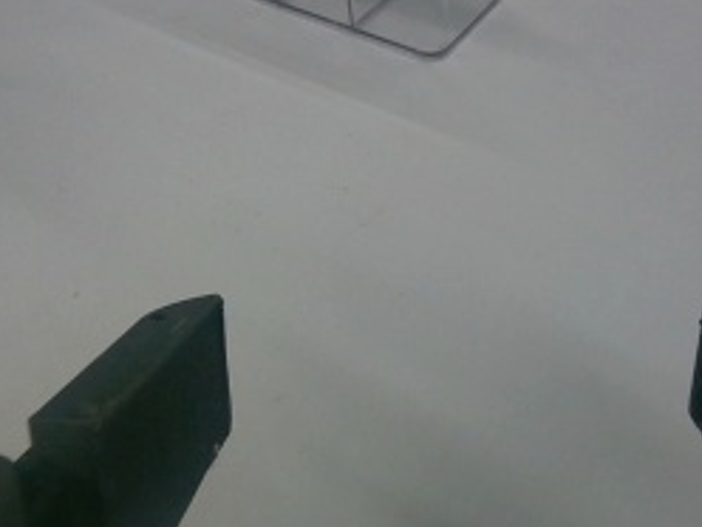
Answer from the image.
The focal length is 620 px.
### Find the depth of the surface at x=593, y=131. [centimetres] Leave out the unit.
21.7

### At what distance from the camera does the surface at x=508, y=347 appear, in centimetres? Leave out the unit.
17.0

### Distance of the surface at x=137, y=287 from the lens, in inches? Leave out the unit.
7.8

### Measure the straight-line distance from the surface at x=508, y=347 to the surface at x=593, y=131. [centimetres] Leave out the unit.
9.6

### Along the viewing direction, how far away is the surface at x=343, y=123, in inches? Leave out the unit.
9.2

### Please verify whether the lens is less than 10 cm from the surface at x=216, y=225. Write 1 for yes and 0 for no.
0

